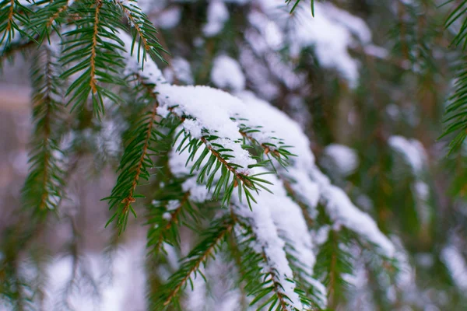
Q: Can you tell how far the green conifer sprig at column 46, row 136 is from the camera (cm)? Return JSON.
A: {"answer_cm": 37.6}
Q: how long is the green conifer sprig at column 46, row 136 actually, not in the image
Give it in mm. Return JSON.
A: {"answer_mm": 171}
